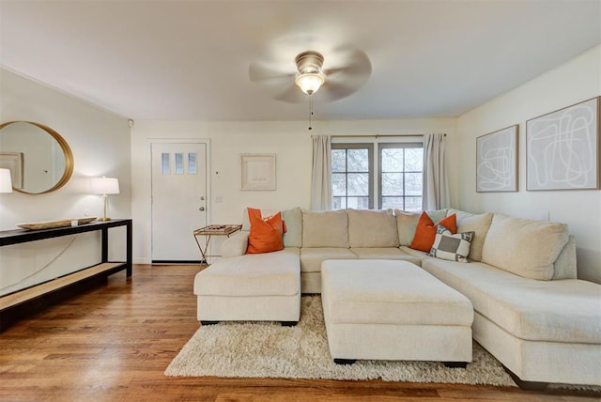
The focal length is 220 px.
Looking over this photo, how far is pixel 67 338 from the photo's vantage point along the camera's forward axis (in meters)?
1.79

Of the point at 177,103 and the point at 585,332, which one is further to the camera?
the point at 177,103

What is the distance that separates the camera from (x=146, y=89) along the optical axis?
8.39 feet

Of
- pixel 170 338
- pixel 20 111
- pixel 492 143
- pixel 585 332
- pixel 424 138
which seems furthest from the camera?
pixel 424 138

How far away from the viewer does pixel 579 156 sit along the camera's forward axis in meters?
1.93

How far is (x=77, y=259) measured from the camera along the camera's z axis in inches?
113

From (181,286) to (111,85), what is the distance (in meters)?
2.44

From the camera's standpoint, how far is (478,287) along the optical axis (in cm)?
161

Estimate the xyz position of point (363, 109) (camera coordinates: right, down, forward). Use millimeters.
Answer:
(893, -1290, 3160)

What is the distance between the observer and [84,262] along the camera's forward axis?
2.97 metres

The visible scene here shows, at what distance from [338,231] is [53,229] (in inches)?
122

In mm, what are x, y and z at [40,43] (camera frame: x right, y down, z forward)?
(-2064, -1250, 1782)

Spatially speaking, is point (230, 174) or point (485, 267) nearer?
point (485, 267)

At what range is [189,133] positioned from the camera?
370cm

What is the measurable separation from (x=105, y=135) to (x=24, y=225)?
166 cm

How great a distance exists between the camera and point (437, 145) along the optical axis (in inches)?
138

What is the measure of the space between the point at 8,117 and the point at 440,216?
16.2ft

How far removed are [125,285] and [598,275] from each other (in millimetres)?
4826

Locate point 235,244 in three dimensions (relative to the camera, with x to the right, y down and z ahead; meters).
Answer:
(-0.73, 0.49, 2.52)

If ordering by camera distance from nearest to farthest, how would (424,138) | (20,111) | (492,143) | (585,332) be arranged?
1. (585,332)
2. (20,111)
3. (492,143)
4. (424,138)

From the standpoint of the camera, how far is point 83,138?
296 centimetres

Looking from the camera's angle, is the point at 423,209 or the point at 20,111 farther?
the point at 423,209

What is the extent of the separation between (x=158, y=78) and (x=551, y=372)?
12.4ft
